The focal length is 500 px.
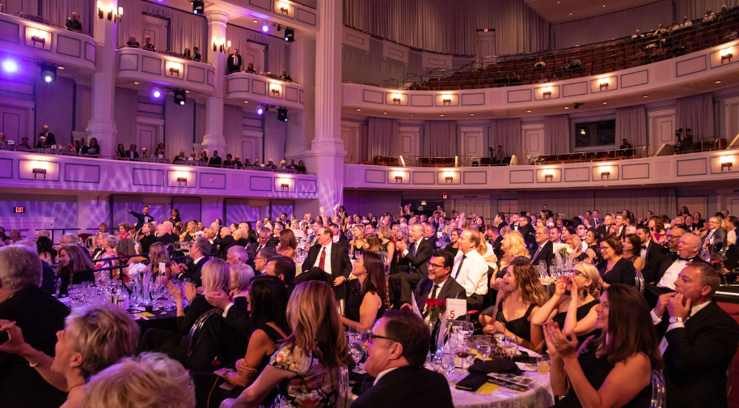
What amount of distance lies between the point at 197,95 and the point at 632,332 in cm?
1679

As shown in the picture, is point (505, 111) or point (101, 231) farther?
point (505, 111)

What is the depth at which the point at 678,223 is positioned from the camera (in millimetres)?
9930

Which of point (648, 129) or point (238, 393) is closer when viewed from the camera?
point (238, 393)

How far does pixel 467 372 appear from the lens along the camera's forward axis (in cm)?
282

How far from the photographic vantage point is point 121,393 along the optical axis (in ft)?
3.95

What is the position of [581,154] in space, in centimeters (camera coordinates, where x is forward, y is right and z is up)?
(1822, 771, 181)

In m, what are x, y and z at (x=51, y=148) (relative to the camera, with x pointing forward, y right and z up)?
(12.40, -7.87, 1.37)

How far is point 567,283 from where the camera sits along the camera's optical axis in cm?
364

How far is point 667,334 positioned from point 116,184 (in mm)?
13691

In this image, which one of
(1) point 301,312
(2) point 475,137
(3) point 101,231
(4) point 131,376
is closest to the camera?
(4) point 131,376

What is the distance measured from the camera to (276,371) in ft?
7.64

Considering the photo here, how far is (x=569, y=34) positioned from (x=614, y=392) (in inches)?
913

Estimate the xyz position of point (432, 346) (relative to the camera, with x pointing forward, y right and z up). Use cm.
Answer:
(314, 40, -89)

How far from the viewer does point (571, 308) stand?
3.38 meters

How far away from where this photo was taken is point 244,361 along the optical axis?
8.82ft

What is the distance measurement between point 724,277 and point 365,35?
16016mm

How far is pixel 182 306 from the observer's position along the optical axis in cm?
391

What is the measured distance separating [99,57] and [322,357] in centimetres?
1441

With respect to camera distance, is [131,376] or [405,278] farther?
[405,278]

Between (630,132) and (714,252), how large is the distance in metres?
11.3

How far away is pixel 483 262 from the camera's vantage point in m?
4.76

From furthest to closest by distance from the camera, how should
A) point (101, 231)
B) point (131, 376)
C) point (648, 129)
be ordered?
point (648, 129) → point (101, 231) → point (131, 376)
